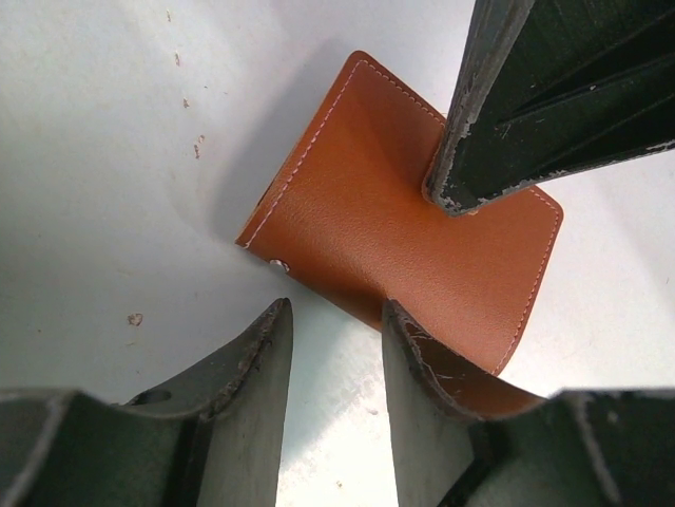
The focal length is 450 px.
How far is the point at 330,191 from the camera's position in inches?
5.64

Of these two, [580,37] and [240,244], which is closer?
[580,37]

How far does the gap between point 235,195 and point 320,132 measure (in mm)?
35

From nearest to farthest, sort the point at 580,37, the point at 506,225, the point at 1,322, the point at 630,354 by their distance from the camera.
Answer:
1. the point at 580,37
2. the point at 1,322
3. the point at 506,225
4. the point at 630,354

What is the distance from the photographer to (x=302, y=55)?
16.7cm

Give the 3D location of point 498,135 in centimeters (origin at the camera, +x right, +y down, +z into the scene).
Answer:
(4.3, -3.1, 12.0)

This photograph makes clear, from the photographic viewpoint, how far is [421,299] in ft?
0.499

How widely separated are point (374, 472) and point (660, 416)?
144mm

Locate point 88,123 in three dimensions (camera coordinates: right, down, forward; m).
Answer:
(-0.076, -0.040, 0.138)

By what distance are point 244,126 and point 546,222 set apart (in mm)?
118

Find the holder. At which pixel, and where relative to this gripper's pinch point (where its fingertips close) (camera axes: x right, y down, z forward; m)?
[387,227], offset (0.017, -0.027, 0.000)

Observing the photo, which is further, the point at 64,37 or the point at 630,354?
the point at 630,354

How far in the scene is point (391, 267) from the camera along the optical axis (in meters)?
0.149

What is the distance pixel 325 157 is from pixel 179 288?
0.062 m

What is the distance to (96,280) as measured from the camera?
134 mm

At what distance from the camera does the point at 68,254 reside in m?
0.132

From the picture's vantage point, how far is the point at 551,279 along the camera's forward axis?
202 millimetres

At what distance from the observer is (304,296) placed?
15.7cm
